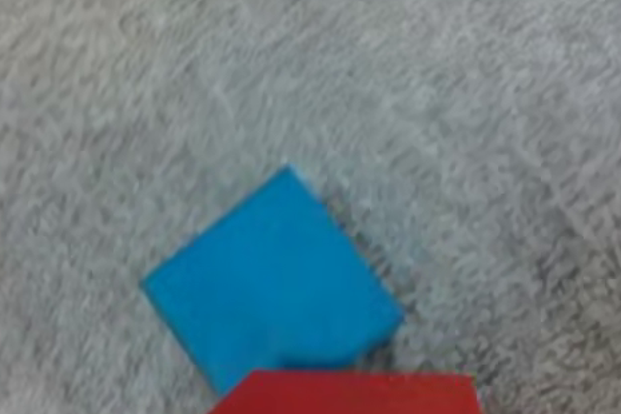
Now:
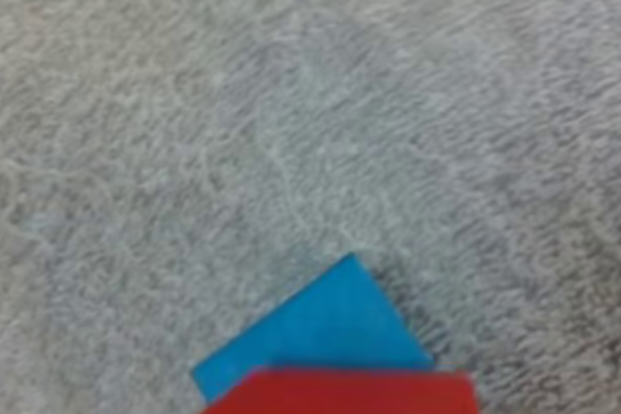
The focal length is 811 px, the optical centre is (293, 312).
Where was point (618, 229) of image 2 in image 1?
[543, 153]
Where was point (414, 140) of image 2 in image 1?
[351, 74]
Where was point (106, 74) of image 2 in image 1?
[53, 17]
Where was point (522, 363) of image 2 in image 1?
[457, 283]
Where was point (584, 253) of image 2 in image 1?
[510, 177]
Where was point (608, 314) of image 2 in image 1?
[536, 233]
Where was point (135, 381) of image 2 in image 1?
[90, 313]
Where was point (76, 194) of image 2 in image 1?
[27, 134]
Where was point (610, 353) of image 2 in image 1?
[539, 271]
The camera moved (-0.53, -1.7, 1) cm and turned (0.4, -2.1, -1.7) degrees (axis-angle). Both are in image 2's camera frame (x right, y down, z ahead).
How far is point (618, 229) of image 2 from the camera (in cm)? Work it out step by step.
Same point in image 1: (543, 153)
Lens distortion: small
With the camera's turn undone = (543, 153) rotated by (-0.4, 2.1, 1.7) degrees = (580, 165)
Disparity in y = 165 - 229 = -64 px
Pixels from centre = 165 - 312 = -147 px
Depth = (focal length * move down - pixels from centre * move ahead) / disparity = (811 * (-1.7) - (-147) * 1) / (-64) = (-1378.7 - (-147)) / (-64) = -1231.7 / (-64) = 19.2 cm
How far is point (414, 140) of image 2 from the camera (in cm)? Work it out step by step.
Same point in image 1: (351, 74)
Lens distortion: small
With the camera's turn undone = (351, 74) rotated by (-0.4, 2.1, 1.7) degrees = (388, 82)
Disparity in y = 82 - 140 = -58 px
Pixels from centre = 82 - 312 = -230 px
Depth = (focal length * move down - pixels from centre * move ahead) / disparity = (811 * (-1.7) - (-230) * 1) / (-58) = (-1378.7 - (-230)) / (-58) = -1148.7 / (-58) = 19.8 cm
